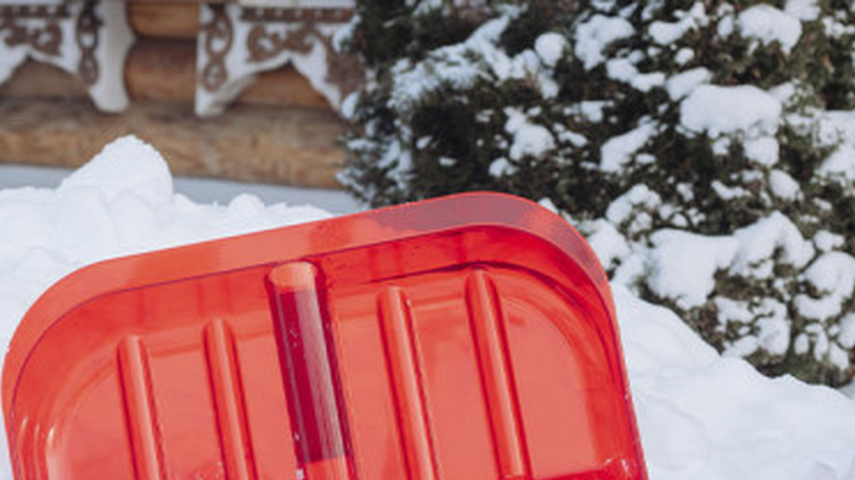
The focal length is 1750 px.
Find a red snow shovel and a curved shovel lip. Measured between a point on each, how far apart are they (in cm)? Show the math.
Red snow shovel: at (368, 435), depth ~ 130.4 cm
Curved shovel lip: at (304, 244), depth ~ 124.9 cm
Difference in the image plane ~ 14.4 cm
Depth difference = 130.4 - 124.9 = 5.5 cm
Distance = sqrt(difference in the image plane**2 + depth difference**2) = sqrt(14.4**2 + 5.5**2) = 15.4 cm
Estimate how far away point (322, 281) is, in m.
1.277
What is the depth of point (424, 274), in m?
1.284
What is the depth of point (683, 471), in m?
1.453
